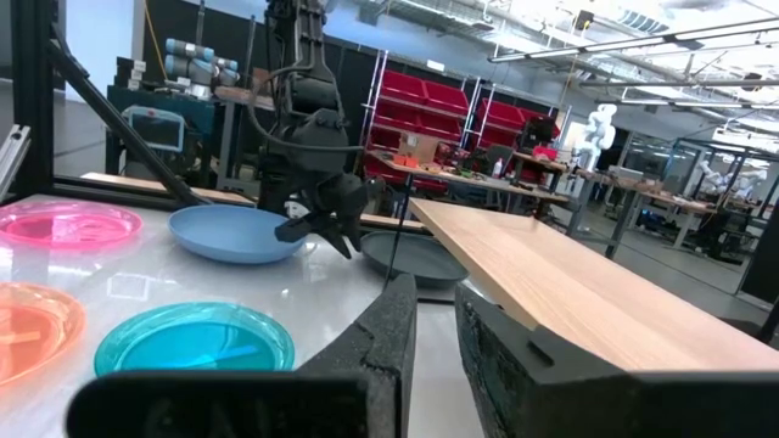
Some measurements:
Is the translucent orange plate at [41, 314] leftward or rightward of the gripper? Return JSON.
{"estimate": "left"}
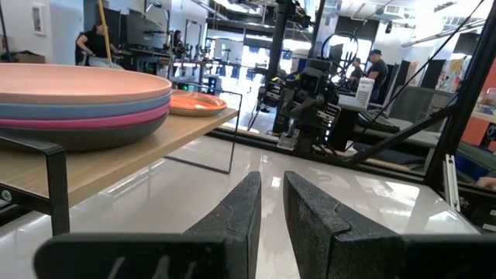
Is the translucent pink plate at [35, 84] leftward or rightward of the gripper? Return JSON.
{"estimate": "left"}
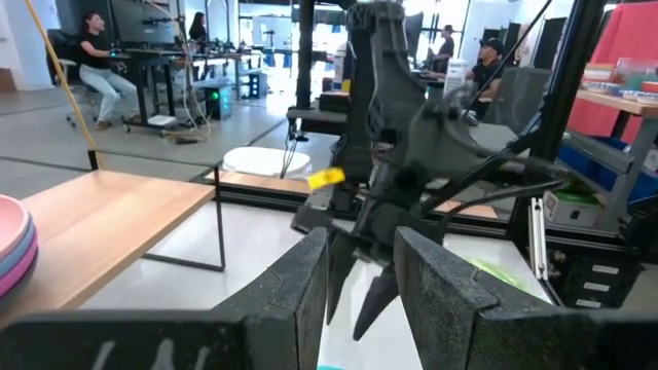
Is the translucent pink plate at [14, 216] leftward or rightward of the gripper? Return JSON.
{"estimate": "left"}
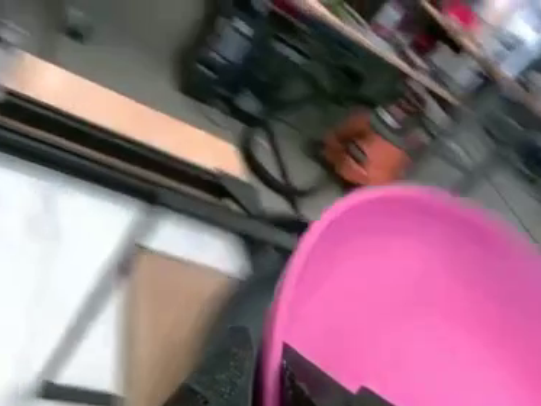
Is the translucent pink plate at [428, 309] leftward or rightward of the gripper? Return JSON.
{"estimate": "right"}
